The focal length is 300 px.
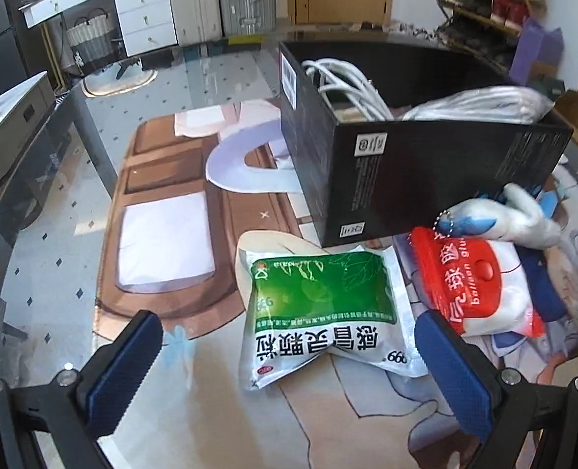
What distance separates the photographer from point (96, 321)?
13.0 cm

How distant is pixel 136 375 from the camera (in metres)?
0.081

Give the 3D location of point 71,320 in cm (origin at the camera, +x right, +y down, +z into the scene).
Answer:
(-12.0, 4.8, 13.0)

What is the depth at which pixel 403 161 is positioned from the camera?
0.120 metres

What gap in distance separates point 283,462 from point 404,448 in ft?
0.163

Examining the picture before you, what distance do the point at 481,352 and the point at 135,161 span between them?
9.63 inches

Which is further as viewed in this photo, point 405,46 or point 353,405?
point 405,46

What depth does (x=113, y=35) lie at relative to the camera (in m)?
1.389

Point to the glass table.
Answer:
(45, 242)

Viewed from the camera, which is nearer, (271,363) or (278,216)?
(271,363)

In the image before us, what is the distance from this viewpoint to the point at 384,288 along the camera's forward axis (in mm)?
133

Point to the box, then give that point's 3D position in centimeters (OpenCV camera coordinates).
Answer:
(414, 172), at (5.7, -2.8, 12.6)

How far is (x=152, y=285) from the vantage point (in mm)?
144

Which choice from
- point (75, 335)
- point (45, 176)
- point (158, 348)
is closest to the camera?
point (158, 348)

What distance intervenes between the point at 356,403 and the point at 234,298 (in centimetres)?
7.4

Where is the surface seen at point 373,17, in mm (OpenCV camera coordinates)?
(753, -1913, 2085)

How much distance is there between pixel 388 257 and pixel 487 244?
0.177 ft

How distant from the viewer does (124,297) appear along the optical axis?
13.9 cm

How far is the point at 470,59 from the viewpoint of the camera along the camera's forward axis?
19.4 centimetres
